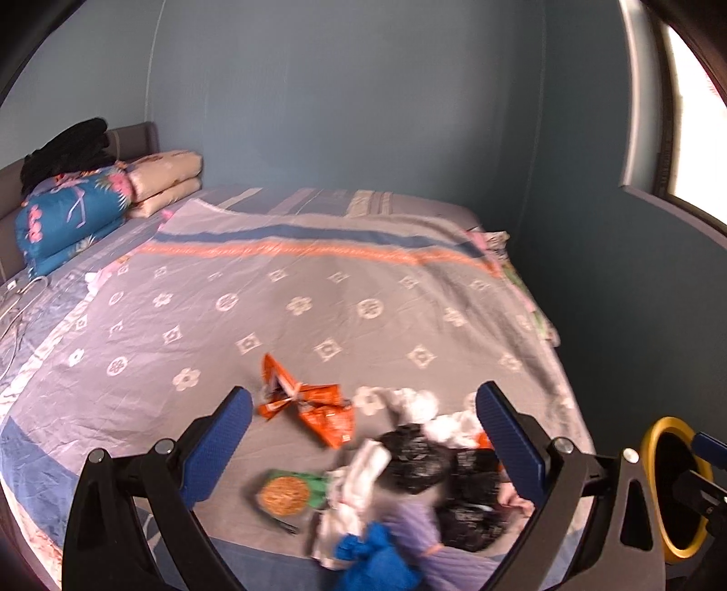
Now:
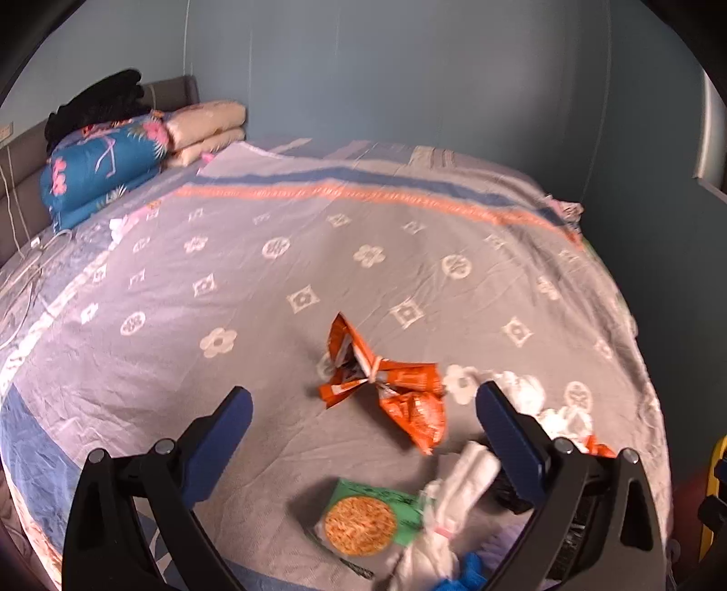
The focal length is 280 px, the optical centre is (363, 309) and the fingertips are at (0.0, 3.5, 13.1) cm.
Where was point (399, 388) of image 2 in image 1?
[314, 404]
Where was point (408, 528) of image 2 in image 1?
[317, 496]
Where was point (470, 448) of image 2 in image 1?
[365, 443]
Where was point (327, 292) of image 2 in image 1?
[266, 337]
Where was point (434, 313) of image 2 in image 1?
[349, 348]
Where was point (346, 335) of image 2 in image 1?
[272, 368]
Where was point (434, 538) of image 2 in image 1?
[342, 508]
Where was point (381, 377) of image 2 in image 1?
[300, 396]
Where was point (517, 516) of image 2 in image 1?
[416, 496]
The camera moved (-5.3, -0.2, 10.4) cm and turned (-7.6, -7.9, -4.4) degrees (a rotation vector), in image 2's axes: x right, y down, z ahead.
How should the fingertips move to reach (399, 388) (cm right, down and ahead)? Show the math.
In image 1: (314, 404)
Lens distortion: too large to triangulate
Estimated depth ~ 23.4 cm
Right of the camera ~ 3.1 cm
Down from the camera ~ 6.9 cm
From the fingertips = (right, down, depth) - fingertips = (3.1, 6.9, 23.4) - (0.0, 3.5, 13.1) = (3.1, 3.4, 10.3) cm
Between the fingers? no
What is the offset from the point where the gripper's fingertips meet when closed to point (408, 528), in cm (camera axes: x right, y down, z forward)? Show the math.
In image 1: (317, 496)
Lens distortion: too large to triangulate
Estimated depth ~ 14.0 cm
Right of the camera ~ 2.9 cm
Down from the camera ~ 14.4 cm
From the fingertips = (right, down, depth) - fingertips = (2.9, 14.4, 14.0) - (0.0, 3.5, 13.1) = (2.9, 10.9, 0.9) cm
Between the fingers? no
